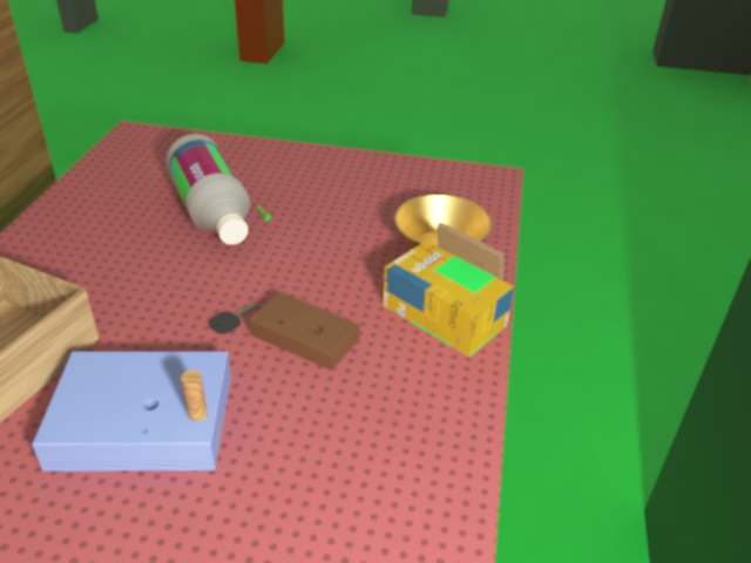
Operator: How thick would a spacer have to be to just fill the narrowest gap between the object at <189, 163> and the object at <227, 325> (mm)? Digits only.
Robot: 84
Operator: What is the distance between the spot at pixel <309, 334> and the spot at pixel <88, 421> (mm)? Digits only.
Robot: 200
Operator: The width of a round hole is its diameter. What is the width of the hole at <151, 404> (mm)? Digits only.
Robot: 12
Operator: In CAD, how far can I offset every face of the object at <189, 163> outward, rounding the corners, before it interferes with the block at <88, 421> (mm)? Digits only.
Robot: 174
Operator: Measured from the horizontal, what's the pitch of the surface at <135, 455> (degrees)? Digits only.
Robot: 90
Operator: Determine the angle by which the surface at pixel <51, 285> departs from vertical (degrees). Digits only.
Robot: 1
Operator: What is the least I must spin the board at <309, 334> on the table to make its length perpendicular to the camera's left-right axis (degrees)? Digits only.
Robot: 61
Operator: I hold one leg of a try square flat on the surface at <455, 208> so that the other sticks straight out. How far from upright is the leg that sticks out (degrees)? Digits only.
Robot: 61
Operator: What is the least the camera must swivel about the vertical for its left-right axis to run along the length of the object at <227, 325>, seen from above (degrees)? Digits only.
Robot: 47
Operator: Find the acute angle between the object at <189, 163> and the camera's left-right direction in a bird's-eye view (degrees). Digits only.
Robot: 65
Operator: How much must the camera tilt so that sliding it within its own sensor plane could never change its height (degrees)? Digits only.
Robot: 52
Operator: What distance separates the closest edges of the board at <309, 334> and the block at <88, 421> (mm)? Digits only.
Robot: 54
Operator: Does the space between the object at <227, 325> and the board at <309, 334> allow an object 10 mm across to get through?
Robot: yes
